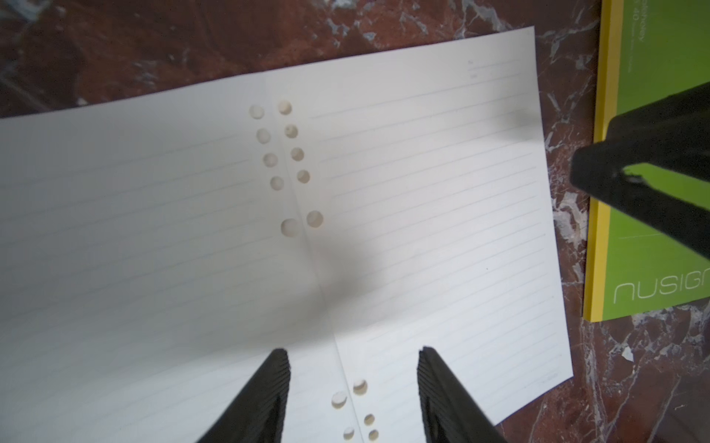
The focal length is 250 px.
(1) What is the remaining forward travel for the fingers to reach the green notebook, in metres? No need to be exact.
Solution: 0.08
(2) Am I to the right of the green notebook, meaning I should slide left? (Y/N)
Solution: N.
